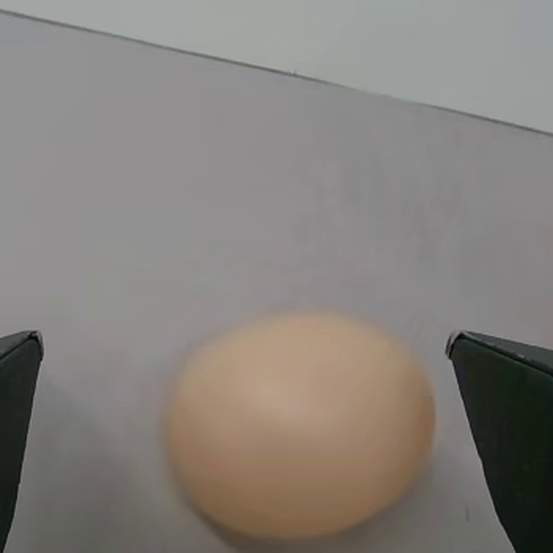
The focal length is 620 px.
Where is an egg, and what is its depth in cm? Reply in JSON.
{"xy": [300, 415], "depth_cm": 9.2}
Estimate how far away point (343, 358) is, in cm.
9.8
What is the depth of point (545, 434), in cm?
7.5
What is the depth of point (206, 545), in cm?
11.1
